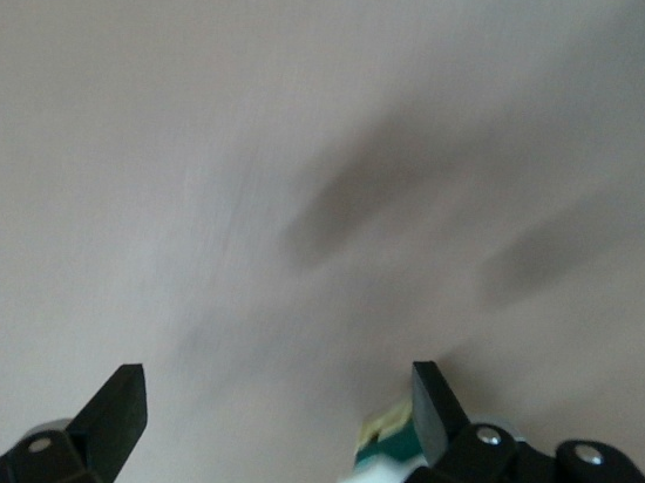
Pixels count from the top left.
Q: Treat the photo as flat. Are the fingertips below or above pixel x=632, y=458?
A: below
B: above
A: B: above
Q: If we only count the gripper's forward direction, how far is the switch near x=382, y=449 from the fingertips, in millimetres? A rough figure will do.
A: 18 mm
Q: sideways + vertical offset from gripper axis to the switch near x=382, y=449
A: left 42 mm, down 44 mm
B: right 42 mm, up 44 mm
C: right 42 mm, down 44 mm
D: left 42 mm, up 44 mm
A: C: right 42 mm, down 44 mm
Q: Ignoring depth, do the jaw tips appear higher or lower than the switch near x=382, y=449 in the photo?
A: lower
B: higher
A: B: higher
